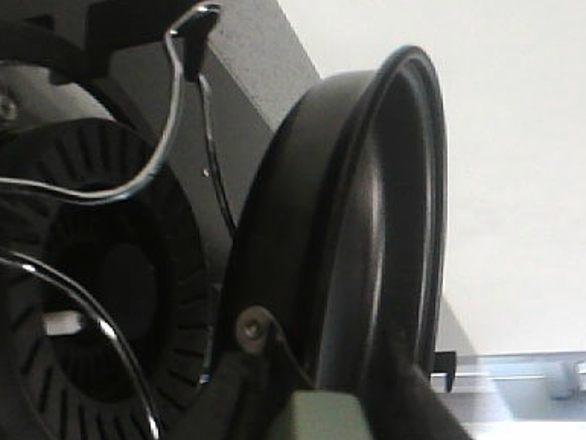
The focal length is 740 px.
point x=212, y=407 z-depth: 0.10 m
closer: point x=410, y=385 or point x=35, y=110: point x=410, y=385
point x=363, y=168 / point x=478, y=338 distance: 0.93 m
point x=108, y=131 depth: 0.25 m
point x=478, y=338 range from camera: 1.14 m
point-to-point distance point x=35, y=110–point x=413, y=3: 0.30 m
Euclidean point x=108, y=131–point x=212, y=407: 0.17 m
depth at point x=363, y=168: 0.27 m
